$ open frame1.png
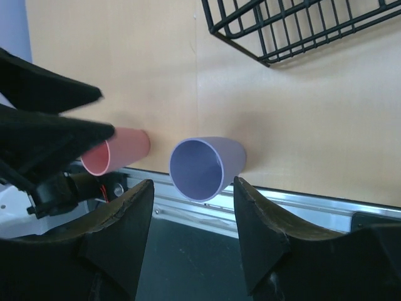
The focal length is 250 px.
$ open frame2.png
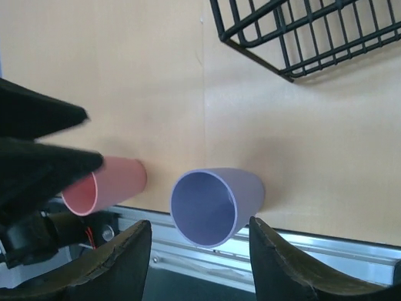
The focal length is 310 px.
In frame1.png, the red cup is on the left.
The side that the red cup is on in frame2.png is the left.
